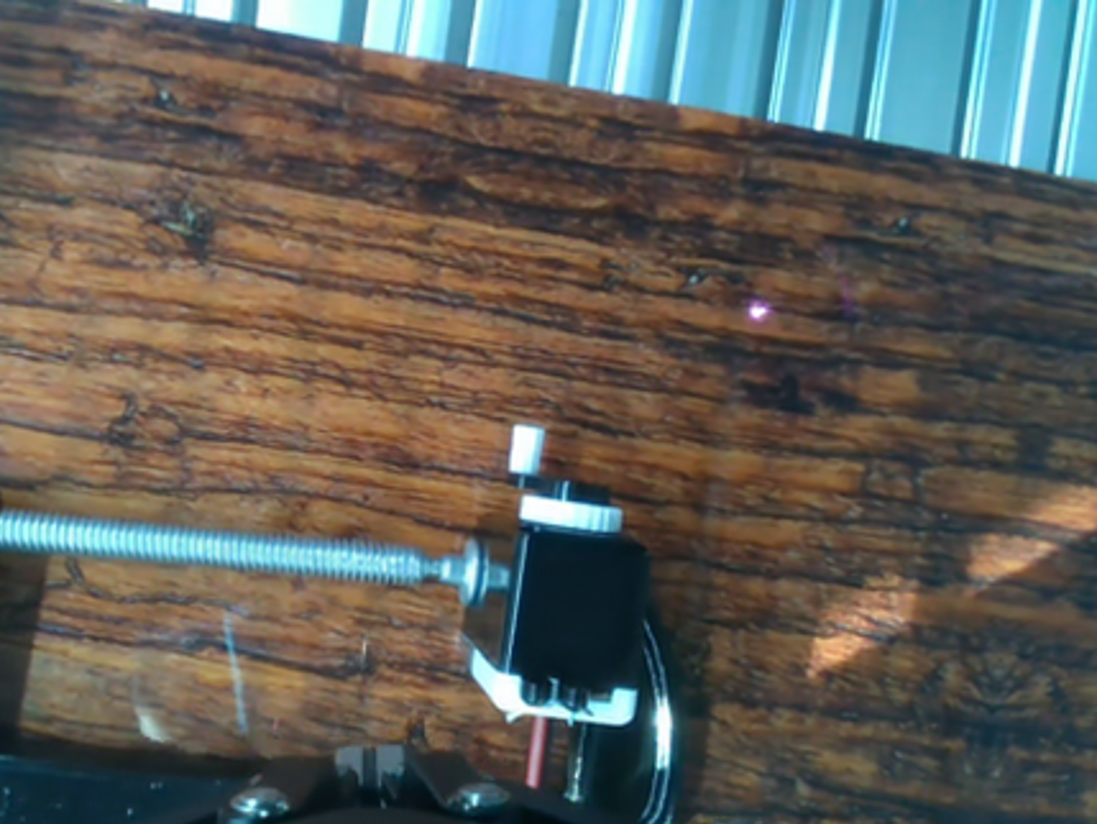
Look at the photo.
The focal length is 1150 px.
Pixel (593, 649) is 0.083 m above the table.
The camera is 0.434 m above the table.
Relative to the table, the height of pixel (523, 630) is 0.084 m.
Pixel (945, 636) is 0.000 m above the table.
